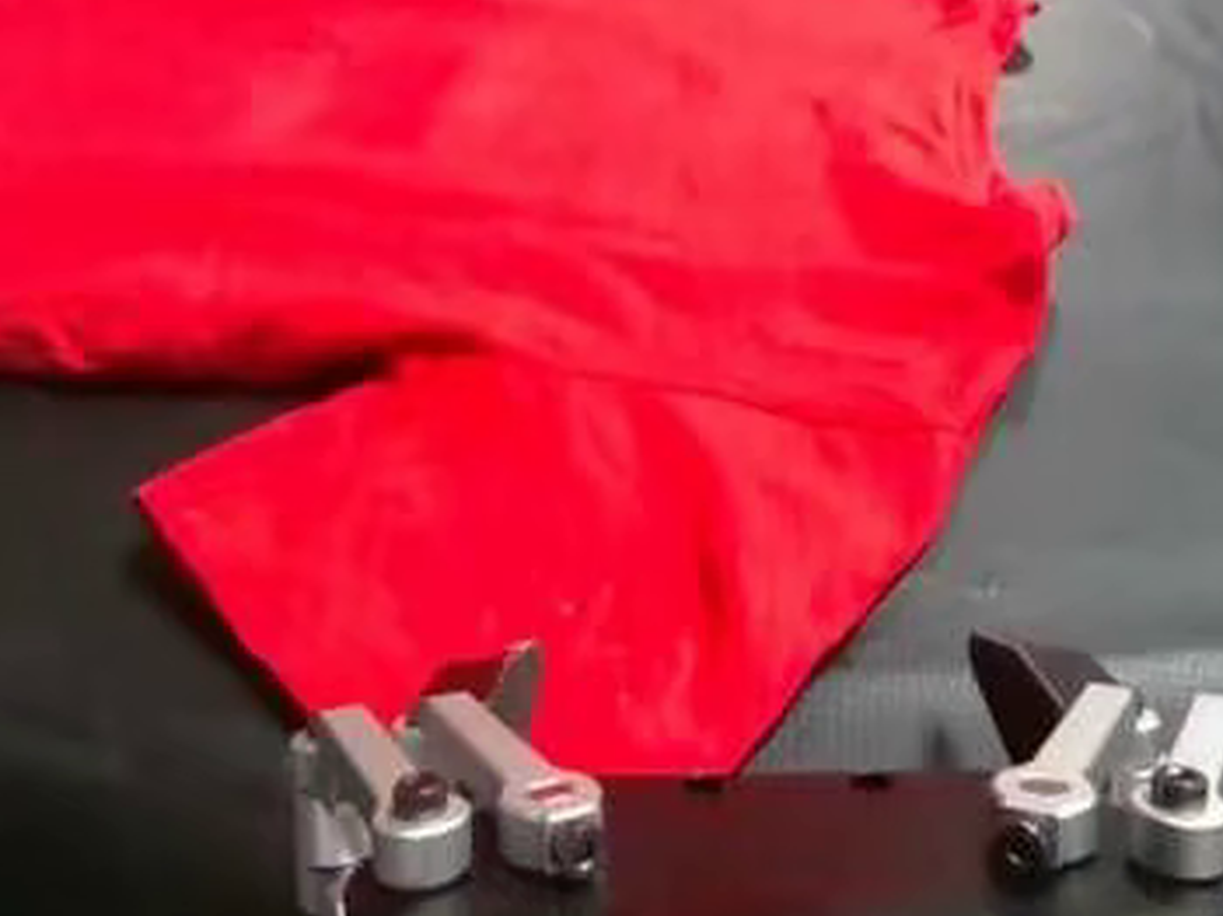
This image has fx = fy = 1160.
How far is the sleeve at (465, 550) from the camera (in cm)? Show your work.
True span: about 17.1 cm
Edge pixels: (145, 496), (862, 617)
Span in the image = sqrt((862 - 145)^2 + (617 - 496)^2) = 727 px
Distance = focal length * true span / span in the image = 1160 * 17.1 / 727 = 27.3 cm
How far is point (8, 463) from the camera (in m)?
0.306
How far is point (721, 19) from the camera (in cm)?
49.5
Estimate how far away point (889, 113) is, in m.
0.419
